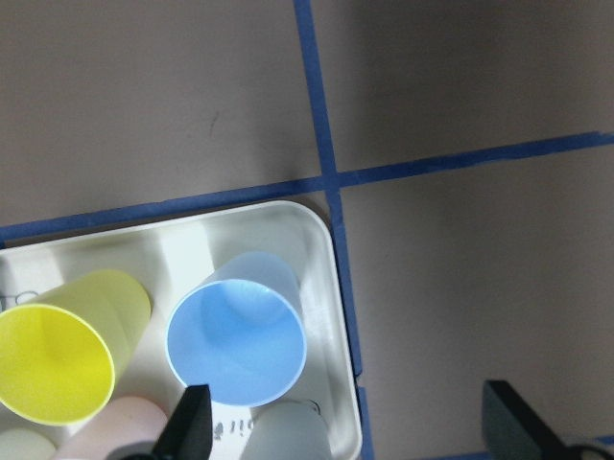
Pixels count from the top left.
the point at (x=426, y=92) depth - 30.3 centimeters
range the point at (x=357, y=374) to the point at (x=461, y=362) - 8.3 centimeters
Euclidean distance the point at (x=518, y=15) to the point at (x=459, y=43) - 4.1 centimeters
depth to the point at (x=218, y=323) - 29.8 centimeters
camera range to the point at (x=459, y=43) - 29.4 centimeters
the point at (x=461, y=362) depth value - 35.3 centimeters
